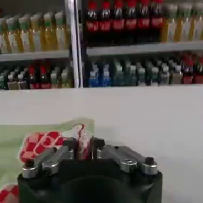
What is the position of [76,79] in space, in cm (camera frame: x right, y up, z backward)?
(-14.5, 12.6, -103.2)

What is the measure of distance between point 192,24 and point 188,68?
0.794 ft

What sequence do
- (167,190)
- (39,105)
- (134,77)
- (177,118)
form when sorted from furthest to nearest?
(134,77) → (39,105) → (177,118) → (167,190)

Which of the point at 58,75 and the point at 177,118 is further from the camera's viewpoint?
the point at 58,75

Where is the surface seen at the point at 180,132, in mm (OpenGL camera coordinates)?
(113, -45, -278)

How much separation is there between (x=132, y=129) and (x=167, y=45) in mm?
929

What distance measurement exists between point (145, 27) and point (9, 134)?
0.999 metres

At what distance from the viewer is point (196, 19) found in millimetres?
1050

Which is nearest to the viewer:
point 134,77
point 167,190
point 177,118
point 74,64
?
point 167,190

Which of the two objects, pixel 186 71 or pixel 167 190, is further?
pixel 186 71

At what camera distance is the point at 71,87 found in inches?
46.21

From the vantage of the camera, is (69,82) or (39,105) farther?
(69,82)

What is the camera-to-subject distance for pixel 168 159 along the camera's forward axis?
23.2 cm

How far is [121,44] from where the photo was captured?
3.563 ft

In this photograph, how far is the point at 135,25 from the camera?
104.9cm

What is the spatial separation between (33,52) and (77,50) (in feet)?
1.010

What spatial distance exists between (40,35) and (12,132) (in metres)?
0.908

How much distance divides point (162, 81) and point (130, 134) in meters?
0.964

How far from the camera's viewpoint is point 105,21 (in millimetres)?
1034

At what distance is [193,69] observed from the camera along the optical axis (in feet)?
3.854

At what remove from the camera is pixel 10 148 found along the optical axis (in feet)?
0.788

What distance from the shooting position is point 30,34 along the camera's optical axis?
103.3 cm

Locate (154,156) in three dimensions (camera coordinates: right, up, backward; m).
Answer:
(0.065, -0.069, -0.236)
